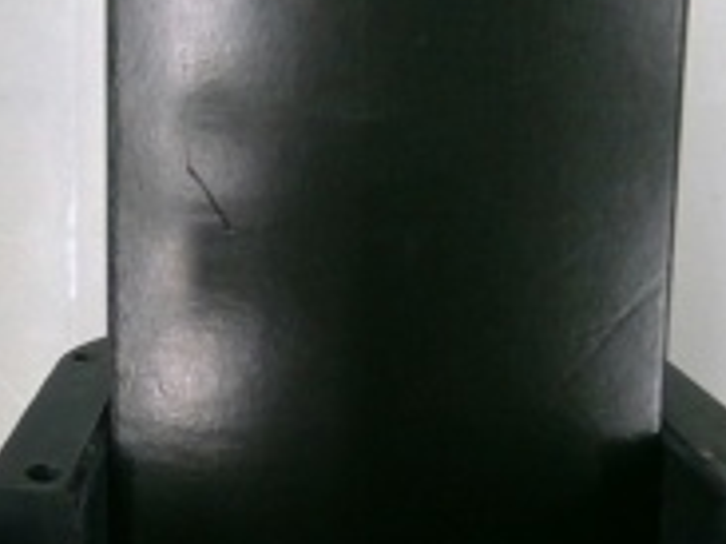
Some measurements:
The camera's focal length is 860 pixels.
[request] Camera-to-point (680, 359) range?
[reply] Somewhere near 14.2 cm.
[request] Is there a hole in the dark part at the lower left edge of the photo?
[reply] Yes, the dark part at the lower left has a hole in it.
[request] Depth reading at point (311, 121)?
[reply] The depth is 7.7 cm.
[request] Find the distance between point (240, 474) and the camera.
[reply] Depth: 7.8 cm.
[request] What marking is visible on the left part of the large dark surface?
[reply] A short, thin, dark diagonal line is visible there.
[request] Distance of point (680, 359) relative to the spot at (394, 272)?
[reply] roughly 8.0 cm
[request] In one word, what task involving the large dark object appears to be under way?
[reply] Grasping
